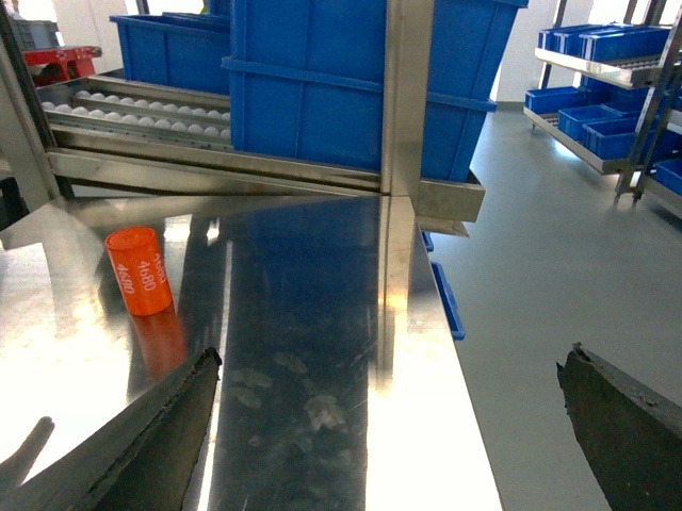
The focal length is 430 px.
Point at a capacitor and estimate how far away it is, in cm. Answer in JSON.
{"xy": [140, 272], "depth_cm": 42.1}
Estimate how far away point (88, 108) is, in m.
1.025
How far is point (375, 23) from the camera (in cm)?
68.5
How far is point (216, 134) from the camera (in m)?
0.954
